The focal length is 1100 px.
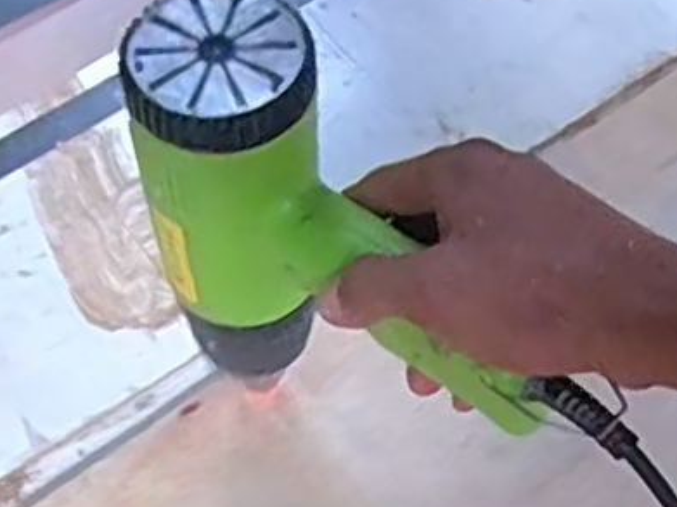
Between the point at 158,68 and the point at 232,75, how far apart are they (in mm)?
26

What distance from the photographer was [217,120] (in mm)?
383

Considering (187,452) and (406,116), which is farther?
(406,116)

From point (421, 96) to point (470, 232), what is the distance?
403 millimetres

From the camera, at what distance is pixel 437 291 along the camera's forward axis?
350 millimetres

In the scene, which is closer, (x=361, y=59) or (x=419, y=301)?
(x=419, y=301)

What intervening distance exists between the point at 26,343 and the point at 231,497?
159 mm

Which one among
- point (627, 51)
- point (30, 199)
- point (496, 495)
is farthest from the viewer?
point (627, 51)

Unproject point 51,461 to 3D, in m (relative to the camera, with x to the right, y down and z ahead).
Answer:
(-0.161, 0.116, 0.619)

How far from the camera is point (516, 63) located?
752 millimetres

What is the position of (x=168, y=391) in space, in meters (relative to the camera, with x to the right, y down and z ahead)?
(-0.098, 0.080, 0.636)

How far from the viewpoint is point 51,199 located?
69.3 cm

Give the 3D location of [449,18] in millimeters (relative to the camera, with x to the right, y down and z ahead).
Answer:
(78, -165, 772)

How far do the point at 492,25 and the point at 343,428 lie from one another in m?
0.322

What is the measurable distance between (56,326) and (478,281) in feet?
1.248

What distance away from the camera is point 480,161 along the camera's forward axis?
37.2 cm

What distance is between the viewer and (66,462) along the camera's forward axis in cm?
61.6

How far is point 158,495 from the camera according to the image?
594mm

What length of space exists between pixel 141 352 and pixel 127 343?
0.010 metres

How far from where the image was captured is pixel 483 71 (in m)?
0.749

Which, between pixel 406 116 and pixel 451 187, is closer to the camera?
pixel 451 187

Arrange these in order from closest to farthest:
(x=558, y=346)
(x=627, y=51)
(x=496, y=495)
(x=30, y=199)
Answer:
1. (x=558, y=346)
2. (x=496, y=495)
3. (x=30, y=199)
4. (x=627, y=51)

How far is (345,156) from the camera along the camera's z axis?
0.722 meters
